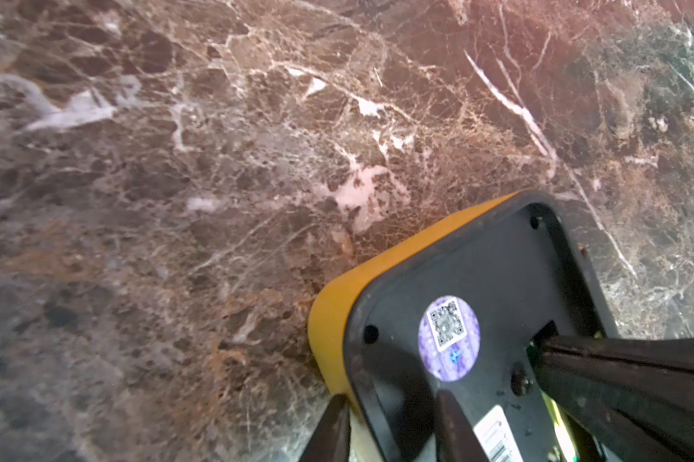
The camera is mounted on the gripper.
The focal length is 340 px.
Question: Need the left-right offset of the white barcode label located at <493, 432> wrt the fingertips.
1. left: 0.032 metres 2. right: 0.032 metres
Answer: 2

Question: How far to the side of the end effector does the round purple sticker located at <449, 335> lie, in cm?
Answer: Right: 1.8 centimetres.

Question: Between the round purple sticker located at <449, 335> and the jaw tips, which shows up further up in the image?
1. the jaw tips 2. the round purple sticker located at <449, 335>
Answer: 2

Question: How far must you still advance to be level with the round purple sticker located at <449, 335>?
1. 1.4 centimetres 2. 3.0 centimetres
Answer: 1

